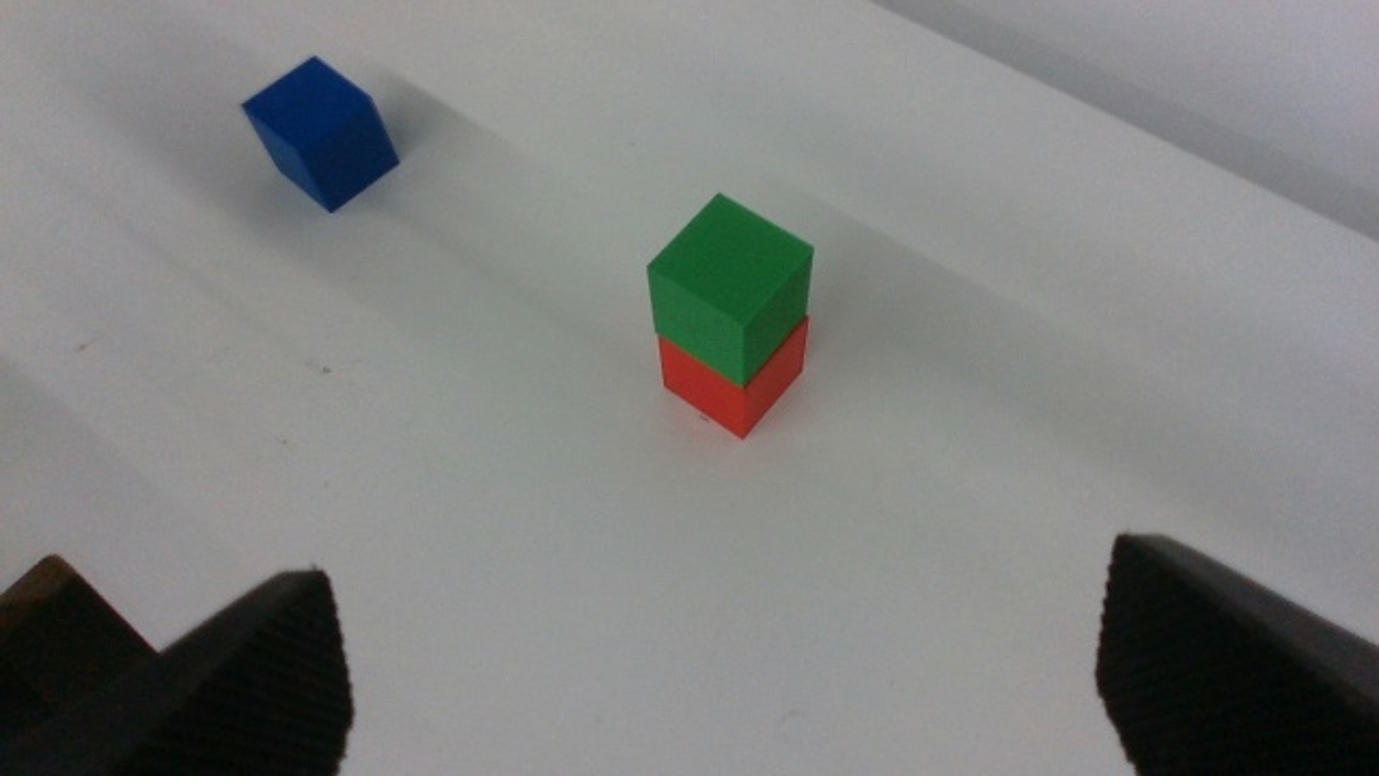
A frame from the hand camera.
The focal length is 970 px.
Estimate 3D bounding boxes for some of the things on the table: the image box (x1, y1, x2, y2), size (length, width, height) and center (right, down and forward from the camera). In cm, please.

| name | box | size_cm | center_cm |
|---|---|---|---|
| red cube | [659, 317, 808, 438] | [6.7, 3.7, 3.8] | [2.2, 0.0, 45.7] |
| blue cube | [243, 56, 399, 211] | [5.6, 5.2, 4.9] | [-19.7, -13.2, 52.5] |

